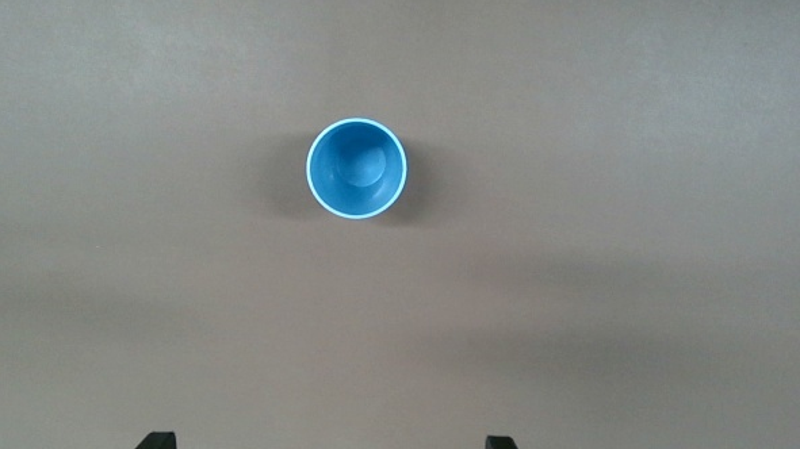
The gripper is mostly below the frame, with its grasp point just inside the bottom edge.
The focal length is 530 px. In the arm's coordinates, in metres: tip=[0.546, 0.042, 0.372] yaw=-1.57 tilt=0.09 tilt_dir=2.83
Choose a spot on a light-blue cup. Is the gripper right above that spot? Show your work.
Light-blue cup: pixel (356, 160)
Spot straight below the gripper: (365, 241)
Error right in the picture ≈ -0.007 m
Error up in the picture ≈ 0.080 m
Picture right, in the arm's axes = (cos(yaw), sin(yaw)) = (cos(-1.57), sin(-1.57)) = (0.001, -1.000)
Picture up, in the arm's axes = (-sin(yaw), cos(yaw)) = (1.000, 0.001)
Move = error right × picture right + error up × picture up = -0.007 × (0.001, -1.000) + 0.080 × (1.000, 0.001) = (0.080, 0.007) m
New position = tip + move = (0.546, 0.042) + (0.080, 0.007) = (0.626, 0.049) m
Distance to move = √(0.080² + 0.007²) = 0.080 m
Lined up (within 0.02 m)? 0.080 ≥ 0.02, so no
